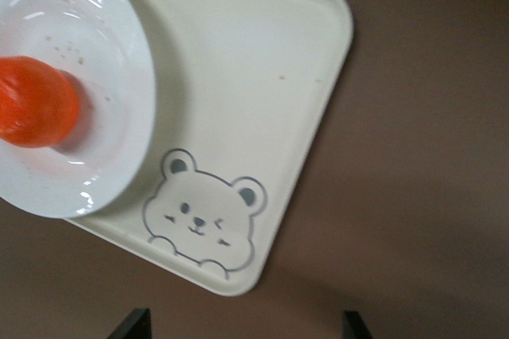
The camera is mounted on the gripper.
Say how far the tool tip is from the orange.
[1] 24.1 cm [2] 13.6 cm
[1] 24.1 cm
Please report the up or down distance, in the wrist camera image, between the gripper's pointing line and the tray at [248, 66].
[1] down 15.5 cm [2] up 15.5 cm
[2] up 15.5 cm
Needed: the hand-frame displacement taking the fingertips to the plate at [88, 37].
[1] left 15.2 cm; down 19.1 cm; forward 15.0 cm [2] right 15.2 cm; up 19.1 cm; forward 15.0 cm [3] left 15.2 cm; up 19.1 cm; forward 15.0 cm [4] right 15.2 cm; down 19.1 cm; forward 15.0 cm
[3] left 15.2 cm; up 19.1 cm; forward 15.0 cm
